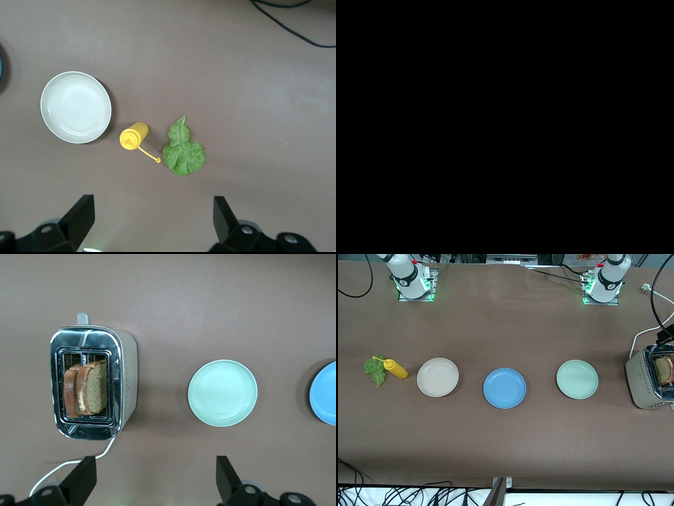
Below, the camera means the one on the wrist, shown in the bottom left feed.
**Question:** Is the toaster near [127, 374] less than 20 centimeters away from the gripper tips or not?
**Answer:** No.

